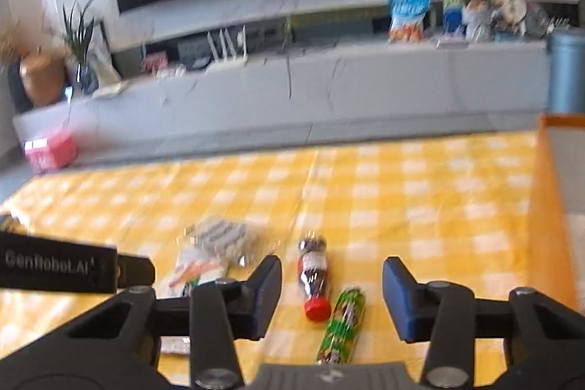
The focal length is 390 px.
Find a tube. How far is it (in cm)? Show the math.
Location: (342, 325)
Opposite edges: (328, 321), (359, 331)
Size in the image = √((359 - 328)² + (331 - 321)²) = 33 px
Physical size ≈ 2.4 cm
Distance from the camera = focal length · physical size / size in the image = 390 · 2.4 / 33 = 28.4 cm
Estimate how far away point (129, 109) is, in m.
1.83
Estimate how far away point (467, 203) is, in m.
0.43
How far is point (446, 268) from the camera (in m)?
0.34
